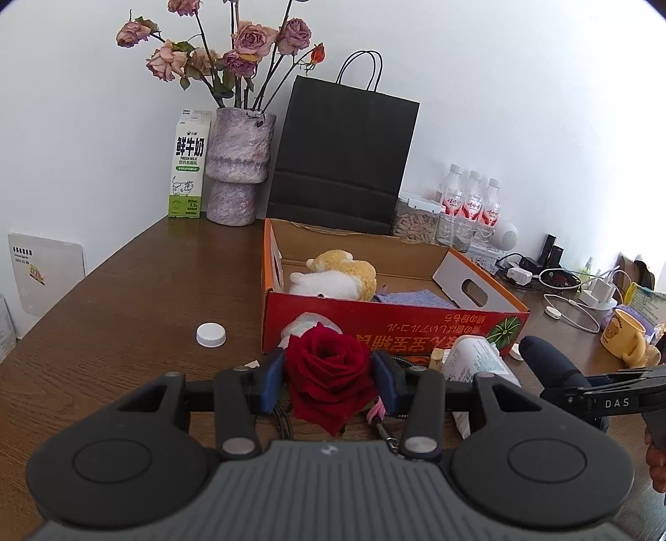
* **the red box at <396, 329> depth estimate:** 12 in
* **the point at <407, 388> vs the point at <91, 150> nearer camera:** the point at <407, 388>
* **camera-to-point at <201, 336> distance:** 11 in
* **estimated 3D distance, the red box at <396, 329> to the point at <91, 150>:** 34 in
* **the point at <165, 150> camera distance:** 25 in
* **distance from camera to the point at <382, 360>:** 5 in
* **the point at <438, 388> depth estimate:** 3 in
